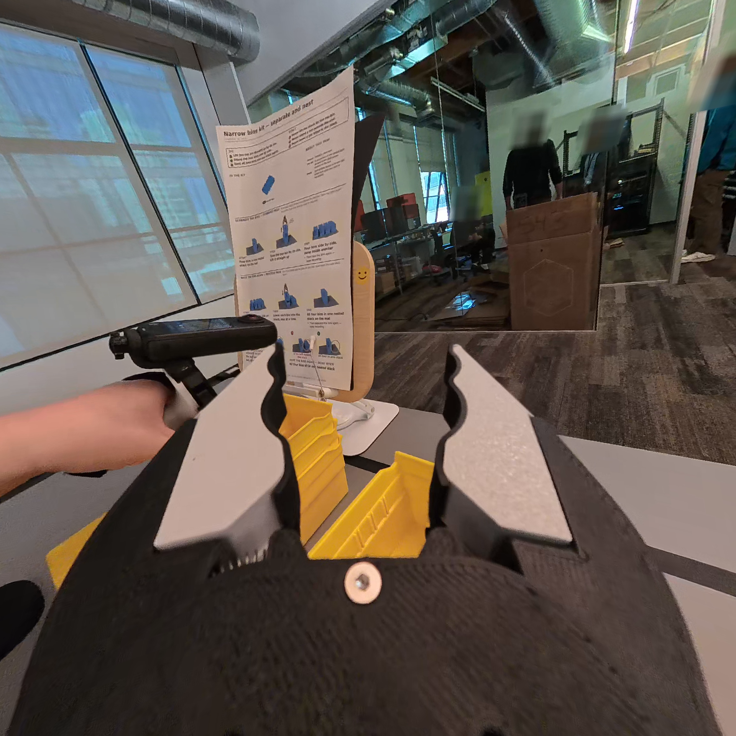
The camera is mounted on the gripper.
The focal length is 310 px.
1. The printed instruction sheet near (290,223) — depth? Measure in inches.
19.5 inches
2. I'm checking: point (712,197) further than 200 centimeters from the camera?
yes
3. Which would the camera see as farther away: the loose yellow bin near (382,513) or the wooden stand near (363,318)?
the wooden stand
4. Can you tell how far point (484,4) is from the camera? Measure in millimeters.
2997 millimeters
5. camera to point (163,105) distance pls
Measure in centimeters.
279.7 centimeters
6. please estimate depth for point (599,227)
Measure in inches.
82.0 inches
